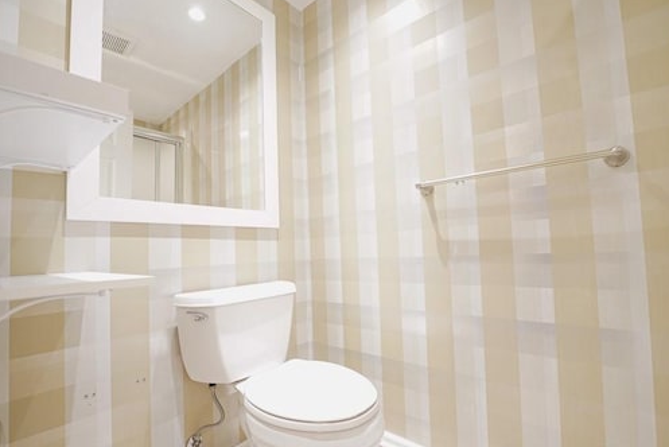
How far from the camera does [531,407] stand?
960mm

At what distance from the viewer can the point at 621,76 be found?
0.86 metres

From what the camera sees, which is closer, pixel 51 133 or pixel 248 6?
pixel 51 133

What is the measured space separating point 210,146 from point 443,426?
4.77ft

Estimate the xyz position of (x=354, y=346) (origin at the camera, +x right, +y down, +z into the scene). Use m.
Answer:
(0.10, 0.57, 1.44)

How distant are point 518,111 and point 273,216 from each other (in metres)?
1.07

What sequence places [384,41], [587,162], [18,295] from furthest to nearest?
[384,41]
[587,162]
[18,295]

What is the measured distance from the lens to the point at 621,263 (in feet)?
2.74

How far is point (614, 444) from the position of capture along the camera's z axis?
820mm

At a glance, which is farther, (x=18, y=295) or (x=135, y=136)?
(x=135, y=136)

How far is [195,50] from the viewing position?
1433mm

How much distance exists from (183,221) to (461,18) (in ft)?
4.15

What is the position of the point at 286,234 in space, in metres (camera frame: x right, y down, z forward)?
(-0.23, 0.06, 1.59)

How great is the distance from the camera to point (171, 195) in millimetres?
1256

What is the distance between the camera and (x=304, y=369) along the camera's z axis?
3.59 feet

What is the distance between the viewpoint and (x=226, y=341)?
1.10 metres

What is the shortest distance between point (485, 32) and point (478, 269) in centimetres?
84

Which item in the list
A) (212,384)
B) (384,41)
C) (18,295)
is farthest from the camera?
(384,41)

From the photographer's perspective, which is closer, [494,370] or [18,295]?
[18,295]

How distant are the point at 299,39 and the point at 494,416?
1959mm

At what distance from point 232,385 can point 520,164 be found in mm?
1278

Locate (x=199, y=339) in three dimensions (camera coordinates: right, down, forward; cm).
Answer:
(-44, 40, 110)

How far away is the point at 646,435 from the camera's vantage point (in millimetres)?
775
